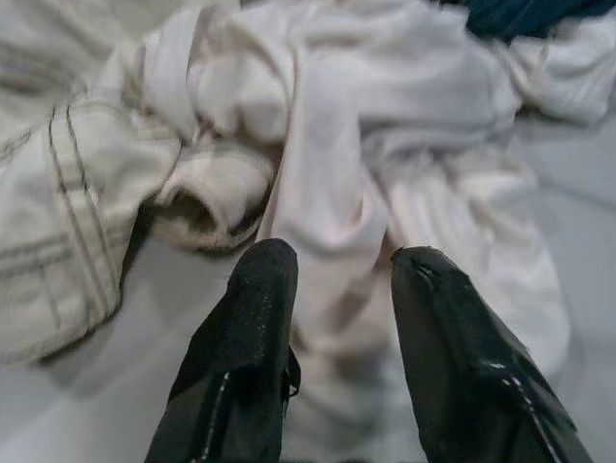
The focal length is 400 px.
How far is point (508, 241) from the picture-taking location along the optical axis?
161mm

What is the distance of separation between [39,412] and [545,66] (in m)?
0.294

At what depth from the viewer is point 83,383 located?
141 mm

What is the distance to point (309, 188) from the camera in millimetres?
128

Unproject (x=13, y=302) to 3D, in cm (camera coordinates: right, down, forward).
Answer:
(-9.6, 2.3, 12.9)

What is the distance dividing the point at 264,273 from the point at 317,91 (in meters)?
0.091

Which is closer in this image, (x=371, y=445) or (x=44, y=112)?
(x=371, y=445)

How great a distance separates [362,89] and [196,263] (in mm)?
100

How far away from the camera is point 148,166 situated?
0.514 feet

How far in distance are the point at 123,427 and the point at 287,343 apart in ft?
0.302

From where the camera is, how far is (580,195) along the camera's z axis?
195 millimetres

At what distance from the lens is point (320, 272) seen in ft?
0.430

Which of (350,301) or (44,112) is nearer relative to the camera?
(350,301)

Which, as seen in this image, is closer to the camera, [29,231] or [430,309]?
[430,309]

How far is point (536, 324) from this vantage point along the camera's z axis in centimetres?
13.3

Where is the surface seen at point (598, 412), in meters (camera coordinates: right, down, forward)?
(0.092, 0.057, 0.124)

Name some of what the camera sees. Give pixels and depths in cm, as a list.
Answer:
- white shirt (388, 194): 15.1 cm

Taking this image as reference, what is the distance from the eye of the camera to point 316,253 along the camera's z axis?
0.428ft
